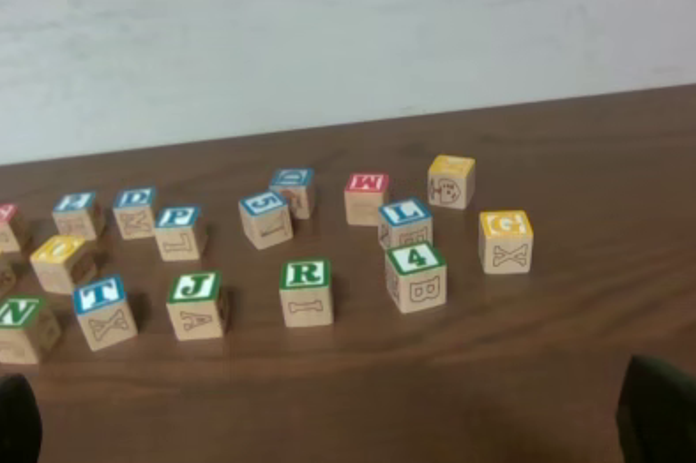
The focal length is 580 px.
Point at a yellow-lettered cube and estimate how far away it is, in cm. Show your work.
Position in the image: (64, 265)
Endpoints: (37, 277), (89, 251)
Size in the image = √((89 − 37)² + (277 − 251)²) = 58 px
Actual size ≈ 4.0 cm
Depth = focal length × actual size / size in the image = 580 × 4.0 / 58 = 40.0 cm
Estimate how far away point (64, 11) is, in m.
0.552
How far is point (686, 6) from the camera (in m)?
0.568
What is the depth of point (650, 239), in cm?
39.2
